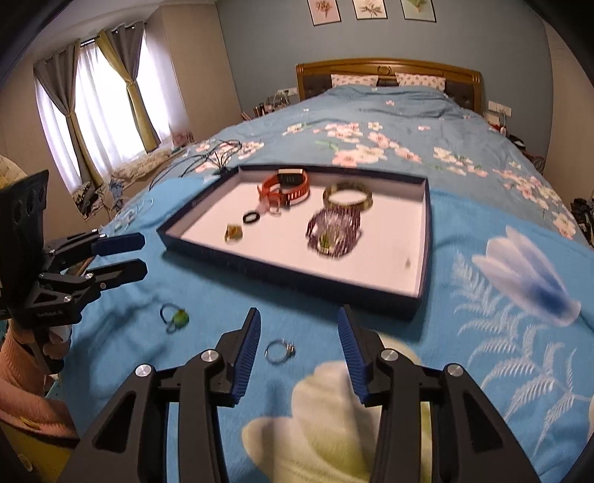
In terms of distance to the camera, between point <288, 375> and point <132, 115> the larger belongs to point <132, 115>.
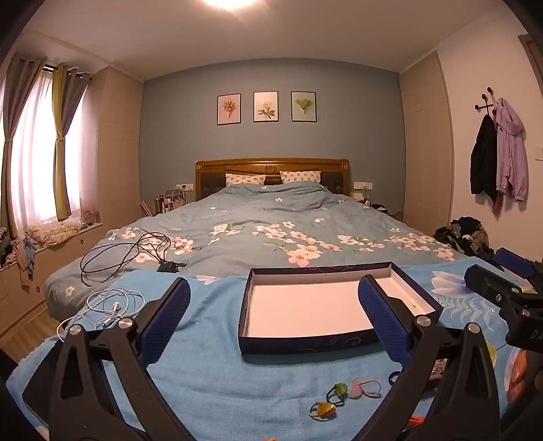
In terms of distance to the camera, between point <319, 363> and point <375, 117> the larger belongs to point <375, 117>.
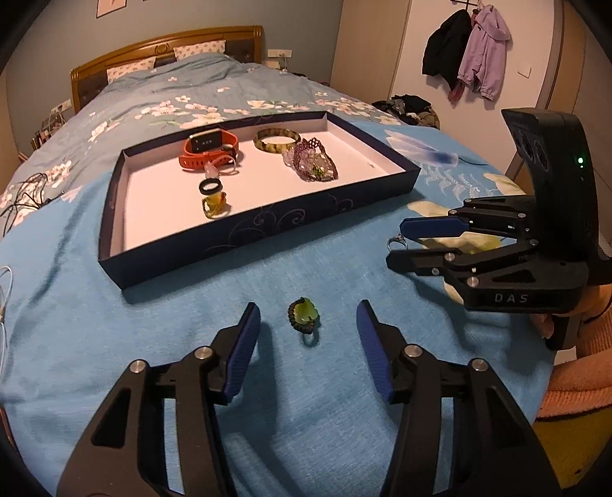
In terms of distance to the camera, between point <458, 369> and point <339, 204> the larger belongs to point <339, 204>.
